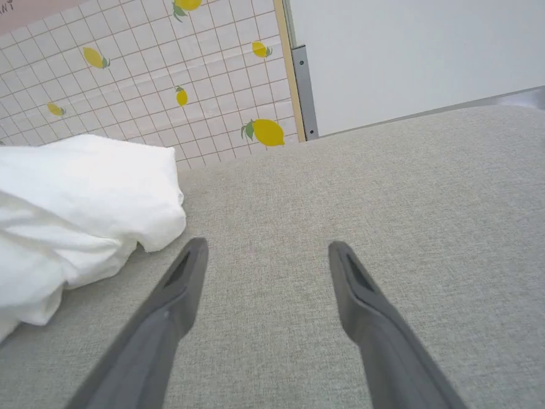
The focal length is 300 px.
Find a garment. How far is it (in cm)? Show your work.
Location: (17, 228)
Endpoints: (22, 146), (35, 325)
Size in pixels = √((35 − 22)² + (325 − 146)²) = 179 px
Actual size ≈ 13.1 cm
Distance = focal length × actual size / size in pixels = 300 × 13.1 / 179 = 22.0 cm
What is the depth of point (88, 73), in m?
0.781
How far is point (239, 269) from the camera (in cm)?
21.2
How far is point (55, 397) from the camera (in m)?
0.169
